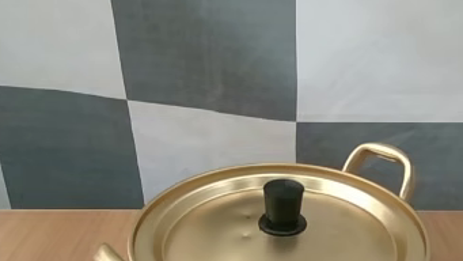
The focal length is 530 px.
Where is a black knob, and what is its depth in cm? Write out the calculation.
Pixel: (284, 193)
Endpoints: (283, 180), (283, 235)
Size in the image = 235 - 180 = 55 px
True size ≈ 3.1 cm
Distance from the camera = focal length · true size / size in the image = 530 · 3.1 / 55 = 29.9 cm
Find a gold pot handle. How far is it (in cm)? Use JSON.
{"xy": [387, 152], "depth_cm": 36.1}
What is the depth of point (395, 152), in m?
0.357
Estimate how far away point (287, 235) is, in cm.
29.4
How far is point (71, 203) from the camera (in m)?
0.547
